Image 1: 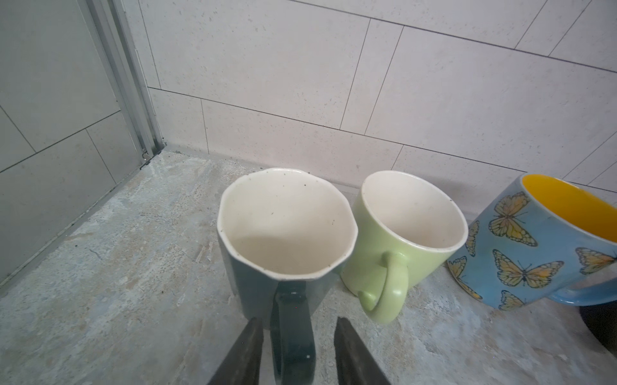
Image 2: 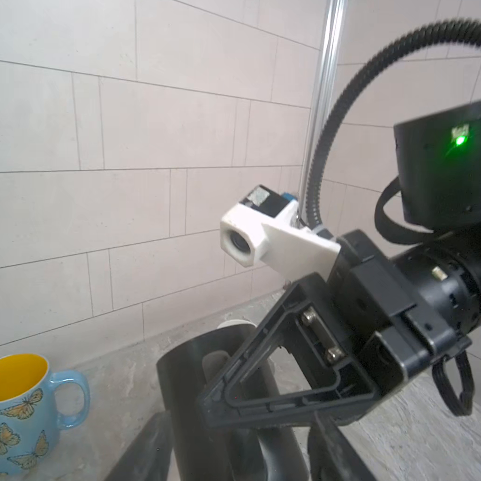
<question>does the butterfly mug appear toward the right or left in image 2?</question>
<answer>left</answer>
